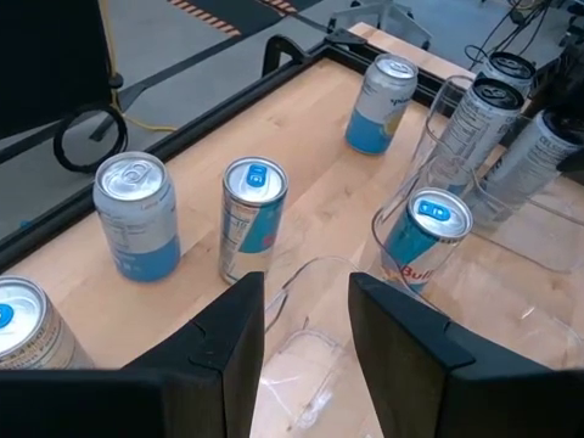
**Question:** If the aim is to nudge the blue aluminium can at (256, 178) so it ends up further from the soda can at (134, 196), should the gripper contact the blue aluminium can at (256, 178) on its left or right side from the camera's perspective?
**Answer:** left

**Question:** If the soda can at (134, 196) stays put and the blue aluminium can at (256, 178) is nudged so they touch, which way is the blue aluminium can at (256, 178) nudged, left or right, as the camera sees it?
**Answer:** left

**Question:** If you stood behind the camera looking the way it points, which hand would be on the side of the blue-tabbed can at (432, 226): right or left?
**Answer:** right

